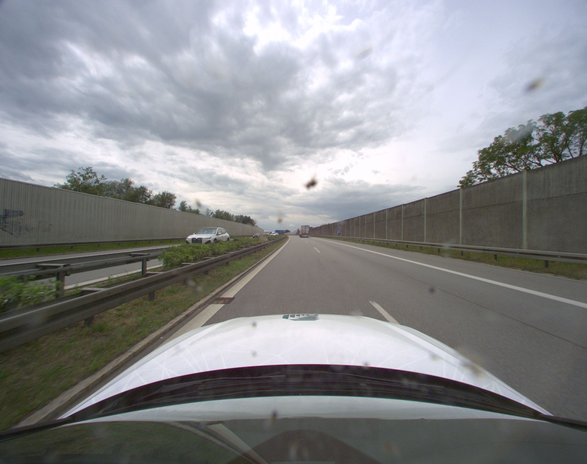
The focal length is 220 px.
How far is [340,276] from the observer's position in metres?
7.63

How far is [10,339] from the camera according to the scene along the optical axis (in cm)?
199

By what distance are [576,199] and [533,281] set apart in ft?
17.0

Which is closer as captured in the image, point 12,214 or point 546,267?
point 546,267

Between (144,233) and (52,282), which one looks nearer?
(52,282)

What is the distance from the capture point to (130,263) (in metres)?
5.80

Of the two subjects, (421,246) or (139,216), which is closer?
(421,246)

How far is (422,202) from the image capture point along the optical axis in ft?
61.8

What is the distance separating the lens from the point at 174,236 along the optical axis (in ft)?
101

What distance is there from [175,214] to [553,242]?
35.7m

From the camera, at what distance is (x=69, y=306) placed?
248 cm

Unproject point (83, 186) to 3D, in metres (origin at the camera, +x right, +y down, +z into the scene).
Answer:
(-44.70, -9.12, 45.94)

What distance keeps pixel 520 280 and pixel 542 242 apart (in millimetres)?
5223

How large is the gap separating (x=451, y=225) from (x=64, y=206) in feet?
91.9

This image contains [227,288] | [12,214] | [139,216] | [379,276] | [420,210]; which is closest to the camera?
[227,288]

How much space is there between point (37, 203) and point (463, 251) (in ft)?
87.2

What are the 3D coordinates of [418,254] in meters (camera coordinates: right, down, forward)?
(7.77, 1.50, 14.11)

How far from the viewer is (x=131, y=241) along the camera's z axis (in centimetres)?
2027

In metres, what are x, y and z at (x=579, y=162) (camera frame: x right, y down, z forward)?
(10.63, -2.53, 8.28)

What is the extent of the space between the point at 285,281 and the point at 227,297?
211cm

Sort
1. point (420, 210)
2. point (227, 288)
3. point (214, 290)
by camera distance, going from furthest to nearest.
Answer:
point (420, 210)
point (227, 288)
point (214, 290)

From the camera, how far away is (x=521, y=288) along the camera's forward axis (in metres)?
5.73

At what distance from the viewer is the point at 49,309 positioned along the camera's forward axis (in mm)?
2280
